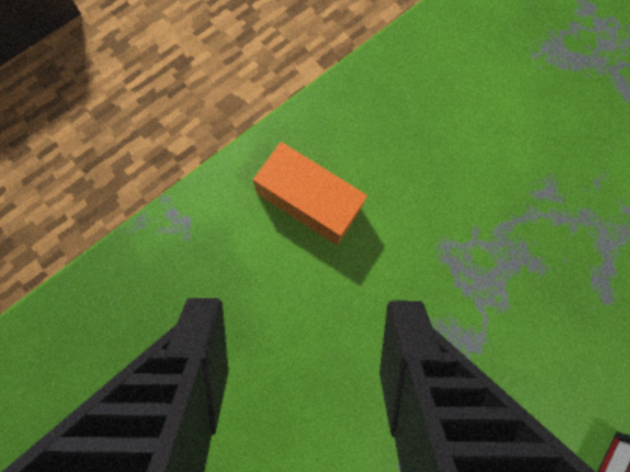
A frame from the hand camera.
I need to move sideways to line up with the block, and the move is 0.1 cm right.
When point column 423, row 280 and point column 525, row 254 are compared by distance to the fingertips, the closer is point column 423, row 280.
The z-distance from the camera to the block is 17.7 cm.
